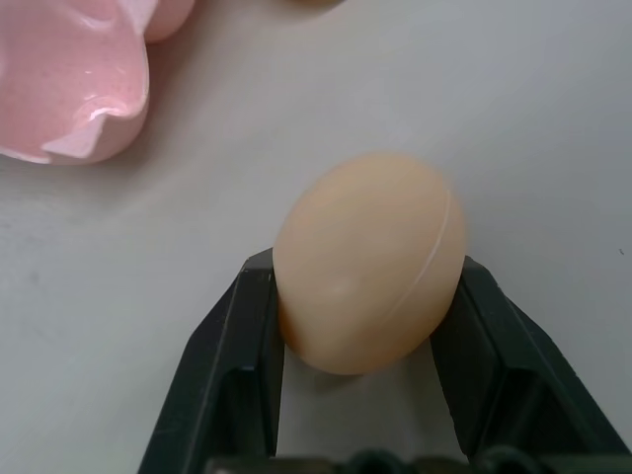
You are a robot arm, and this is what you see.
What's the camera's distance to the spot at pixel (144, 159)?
Its depth is about 11.2 cm.
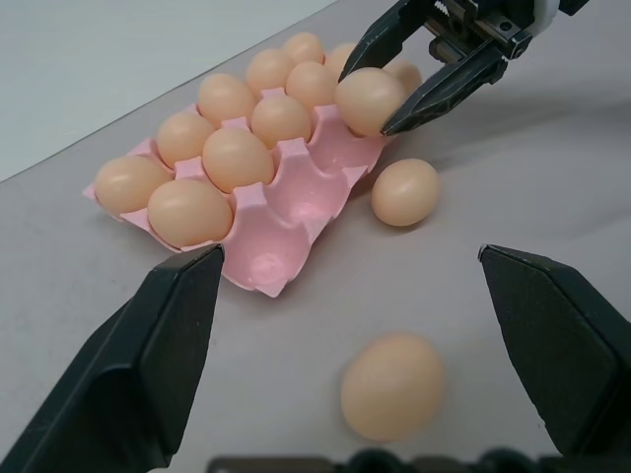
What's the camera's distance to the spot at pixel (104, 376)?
Its depth is about 5.8 cm.
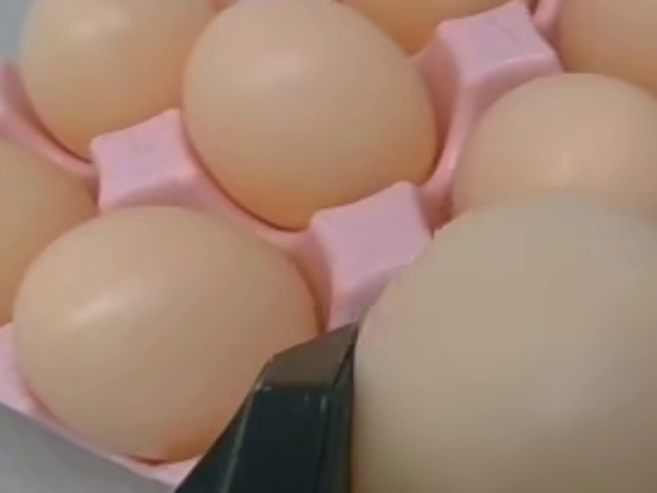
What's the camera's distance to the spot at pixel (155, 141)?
Its depth is about 15.5 cm.
